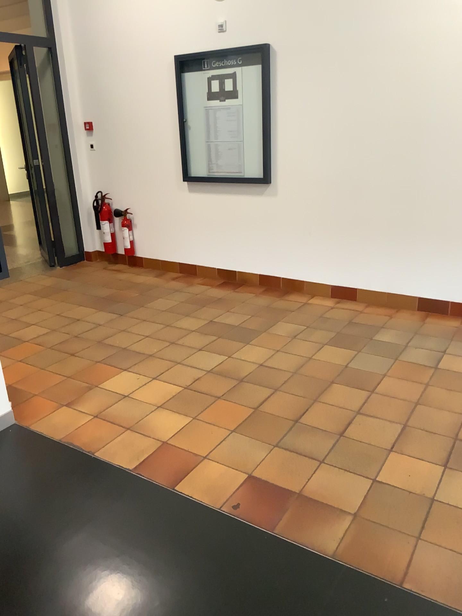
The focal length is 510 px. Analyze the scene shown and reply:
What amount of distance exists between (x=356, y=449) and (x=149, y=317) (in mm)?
2257

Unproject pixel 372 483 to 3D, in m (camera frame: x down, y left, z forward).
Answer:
(0.79, -0.62, 2.23)

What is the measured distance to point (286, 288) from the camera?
189 inches

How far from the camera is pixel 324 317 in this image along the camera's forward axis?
4.13 meters

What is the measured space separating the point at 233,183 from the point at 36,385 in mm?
2620

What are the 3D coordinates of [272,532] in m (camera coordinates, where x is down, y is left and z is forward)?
(0.90, -0.16, 1.99)

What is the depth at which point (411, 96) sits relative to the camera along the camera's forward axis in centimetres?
377

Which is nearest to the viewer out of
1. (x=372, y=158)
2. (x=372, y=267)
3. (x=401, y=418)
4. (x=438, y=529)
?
(x=438, y=529)

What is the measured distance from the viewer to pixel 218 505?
214 centimetres

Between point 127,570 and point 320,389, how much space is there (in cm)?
157

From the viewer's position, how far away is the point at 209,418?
2.79m

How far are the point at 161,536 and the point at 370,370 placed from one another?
1.78 m

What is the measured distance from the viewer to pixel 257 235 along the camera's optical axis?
487 centimetres

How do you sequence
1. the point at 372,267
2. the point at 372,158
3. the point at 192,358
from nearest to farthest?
the point at 192,358 → the point at 372,158 → the point at 372,267

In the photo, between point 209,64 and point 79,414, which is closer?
point 79,414

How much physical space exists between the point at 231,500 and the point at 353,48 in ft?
11.1

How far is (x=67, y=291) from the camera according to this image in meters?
4.91

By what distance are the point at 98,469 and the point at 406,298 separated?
3011 mm

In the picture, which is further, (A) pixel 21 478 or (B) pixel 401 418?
(B) pixel 401 418

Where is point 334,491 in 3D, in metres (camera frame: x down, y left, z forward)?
(0.81, -0.45, 2.19)

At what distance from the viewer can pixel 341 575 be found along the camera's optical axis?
179 centimetres

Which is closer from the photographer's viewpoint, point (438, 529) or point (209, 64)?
point (438, 529)

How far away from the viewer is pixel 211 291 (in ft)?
15.7
